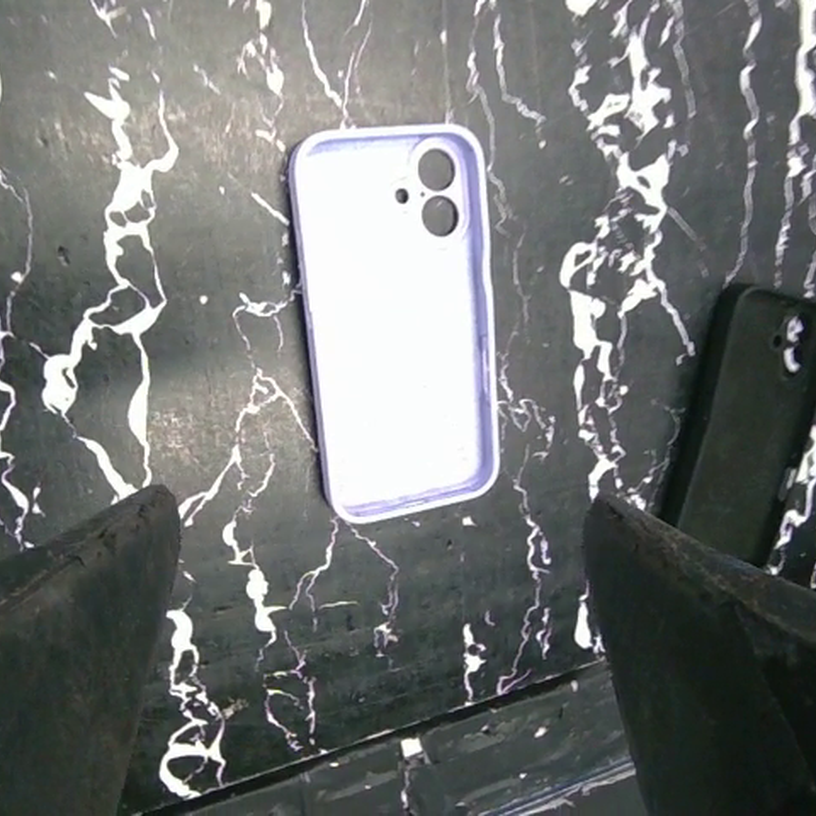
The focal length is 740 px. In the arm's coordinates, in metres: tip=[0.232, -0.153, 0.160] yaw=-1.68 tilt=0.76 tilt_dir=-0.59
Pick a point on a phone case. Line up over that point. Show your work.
Phone case: pixel (395, 279)
Where the gripper would land: (231, 385)
Error right in the picture ~ 0.065 m
Error up in the picture ~ 0.038 m
Picture right, in the arm's axes = (cos(yaw), sin(yaw)) = (cos(-1.68), sin(-1.68)) = (-0.109, -0.994)
Picture up, in the arm's axes = (-sin(yaw), cos(yaw)) = (0.994, -0.109)
Move = error right * picture right + error up * picture up = 0.065 * (-0.109, -0.994) + 0.038 * (0.994, -0.109) = (0.031, -0.069) m
New position = tip + move = (0.232, -0.153) + (0.031, -0.069) = (0.263, -0.222) m
Length of the move = sqrt(0.031**2 + (-0.069)**2) = 0.076 m
Lined up already (within 0.02 m)? 0.076 >= 0.02, so no
